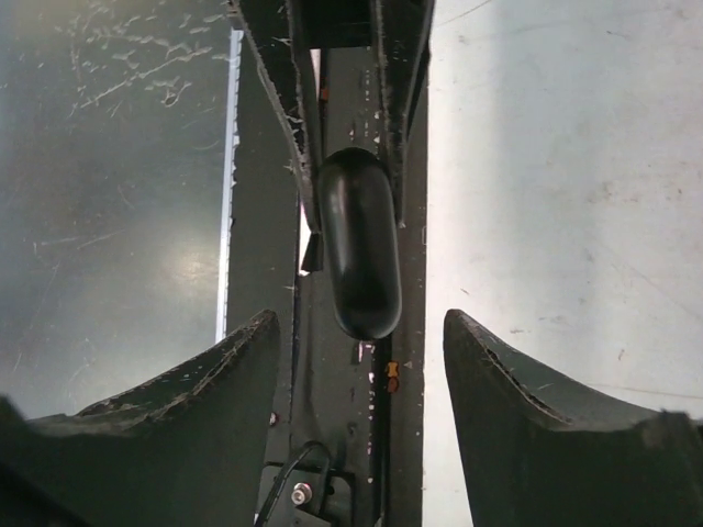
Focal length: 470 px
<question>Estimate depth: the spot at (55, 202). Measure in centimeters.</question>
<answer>I'd say 44.7 cm.</answer>
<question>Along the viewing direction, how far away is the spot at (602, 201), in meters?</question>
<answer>Maybe 0.274 m.</answer>
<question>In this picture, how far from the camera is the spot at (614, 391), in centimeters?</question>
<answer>26.3 cm from the camera.</answer>
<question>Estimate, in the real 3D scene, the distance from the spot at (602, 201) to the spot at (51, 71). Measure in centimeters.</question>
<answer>They're about 50.6 cm apart.</answer>
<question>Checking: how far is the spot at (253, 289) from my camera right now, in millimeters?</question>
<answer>I'd estimate 354 mm.</answer>
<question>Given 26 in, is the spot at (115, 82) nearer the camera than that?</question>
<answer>Yes.</answer>
